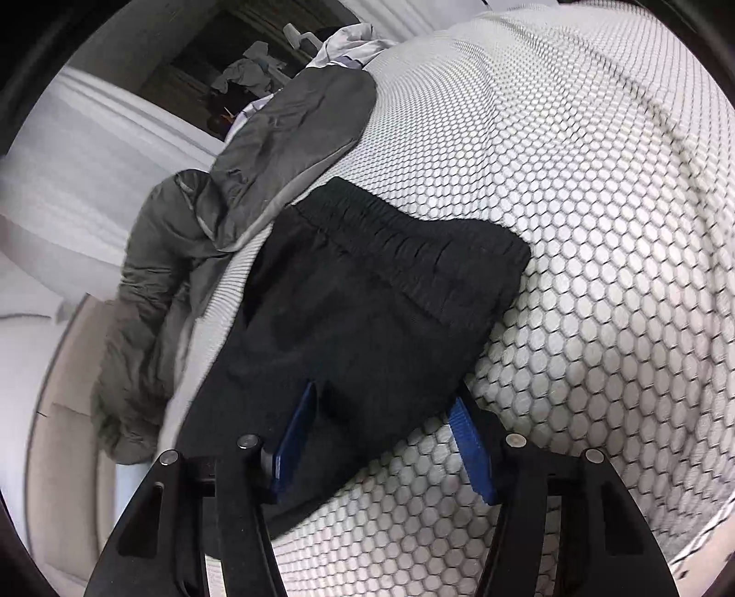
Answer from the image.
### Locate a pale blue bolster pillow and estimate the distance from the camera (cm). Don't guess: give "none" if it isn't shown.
none

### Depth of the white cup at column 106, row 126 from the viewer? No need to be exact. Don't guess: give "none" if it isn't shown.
none

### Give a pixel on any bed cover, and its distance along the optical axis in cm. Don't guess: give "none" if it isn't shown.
column 597, row 229, 12 cm

